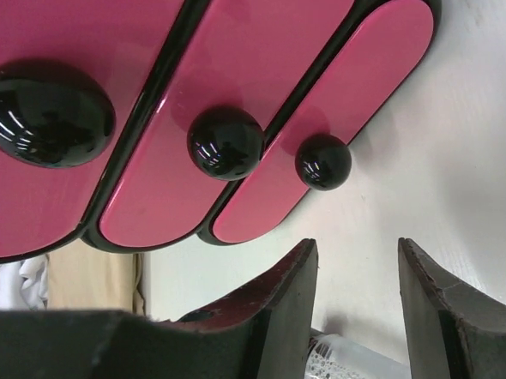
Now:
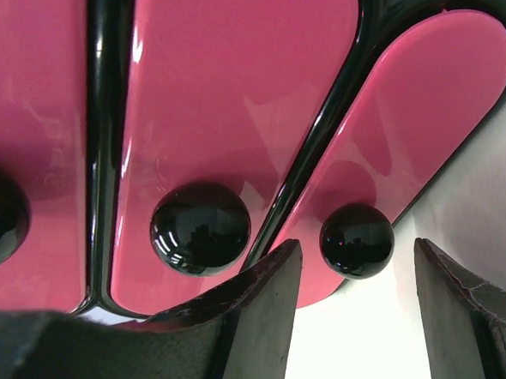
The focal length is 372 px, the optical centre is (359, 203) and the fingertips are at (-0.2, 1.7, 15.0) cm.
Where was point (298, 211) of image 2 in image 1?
[280, 138]
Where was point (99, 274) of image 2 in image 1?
[98, 201]
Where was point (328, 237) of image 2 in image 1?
[304, 157]
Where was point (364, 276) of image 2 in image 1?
[328, 188]
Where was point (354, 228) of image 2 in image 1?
[325, 151]
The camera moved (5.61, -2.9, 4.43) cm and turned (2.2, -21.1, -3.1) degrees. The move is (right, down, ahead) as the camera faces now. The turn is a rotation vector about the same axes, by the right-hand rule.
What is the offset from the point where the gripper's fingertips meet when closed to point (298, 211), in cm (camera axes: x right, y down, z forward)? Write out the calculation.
Same point in image 1: (280, 138)
Lens distortion: small
Corrected for the turn = (280, 138) rotated by (-2.2, 21.1, 3.1) degrees = (422, 153)
Parallax in x = 422 - 298 = 124 px
Pixels from centre = 422 - 359 = 63 px
Depth = (focal length × move right - pixels from centre × move ahead) / parallax = (372 × 5.61 - 63 × 4.43) / 124 = (2086.92 - 279.09) / 124 = 1807.83 / 124 = 14.6 cm
Right of the camera = (x - centre x) × depth / focal length = (298 - 359) × 14.6 / 372 = -2.4 cm
Down from the camera = (y - centre y) × depth / focal length = (211 - 203) × 14.6 / 372 = 0.3 cm
Offset = (right, down, depth) - fingertips = (-2.4, 0.3, 14.6) - (-0.2, 1.7, 15.0) = (-2.2, -1.4, -0.4) cm
Between the fingers? maybe
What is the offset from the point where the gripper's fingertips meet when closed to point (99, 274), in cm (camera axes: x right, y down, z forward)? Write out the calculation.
Same point in image 1: (98, 201)
Lens distortion: small
Corrected for the turn = (98, 201) rotated by (-2.2, 21.1, 3.1) degrees = (267, 206)
Parallax in x = 267 - 99 = 168 px
Pixels from centre = 267 - 359 = -92 px
Depth = (focal length × move right - pixels from centre × move ahead) / parallax = (372 × 5.61 - (-92) × 4.43) / 168 = (2086.92 - (-407.56)) / 168 = 2494.48 / 168 = 14.8 cm
Right of the camera = (x - centre x) × depth / focal length = (99 - 359) × 14.8 / 372 = -10.3 cm
Down from the camera = (y - centre y) × depth / focal length = (274 - 203) × 14.8 / 372 = 2.8 cm
Offset = (right, down, depth) - fingertips = (-10.3, 2.8, 14.8) - (-0.2, 1.7, 15.0) = (-10.1, 1.1, -0.2) cm
Between the fingers? no
